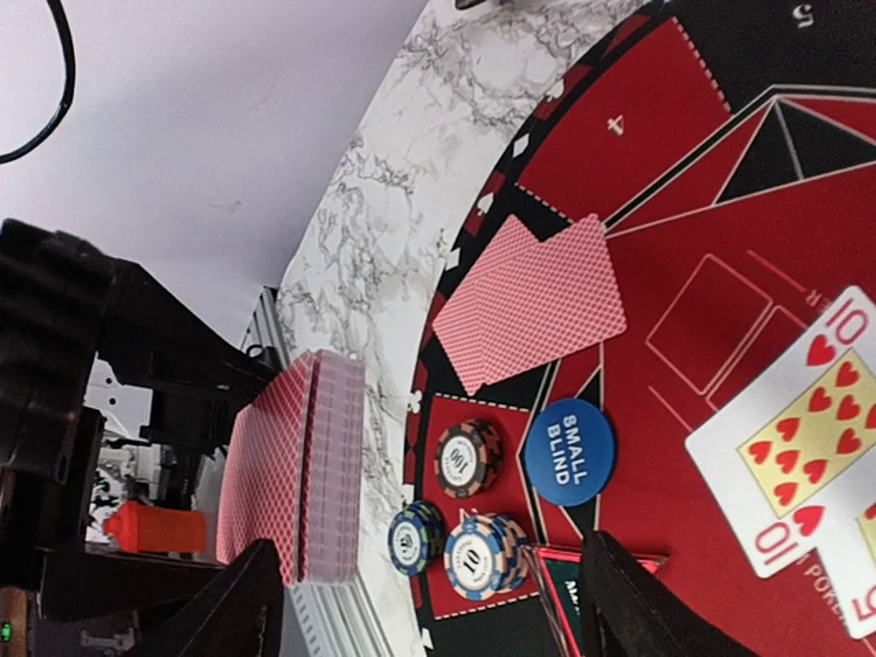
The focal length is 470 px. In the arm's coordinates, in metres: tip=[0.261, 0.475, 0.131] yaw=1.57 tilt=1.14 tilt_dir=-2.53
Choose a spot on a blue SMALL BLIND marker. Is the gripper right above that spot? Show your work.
Blue SMALL BLIND marker: pixel (570, 452)
Going straight down, the gripper lands at: (656, 523)
Offset right in the picture ≈ -0.038 m
Offset up in the picture ≈ 0.035 m
Picture right, in the arm's axes = (cos(yaw), sin(yaw)) = (cos(1.57), sin(1.57)) = (0.001, 1.000)
Picture up, in the arm's axes = (-sin(yaw), cos(yaw)) = (-1.000, 0.001)
Move = offset right × picture right + offset up × picture up = -0.038 × (0.001, 1.000) + 0.035 × (-1.000, 0.001) = (-0.035, -0.038) m
Goal = tip + move = (0.261, 0.475) + (-0.035, -0.038) = (0.226, 0.437) m
Length of the move = √((-0.035)² + (-0.038)²) = 0.052 m
Lined up (within 0.02 m)? 0.052 ≥ 0.02, so no
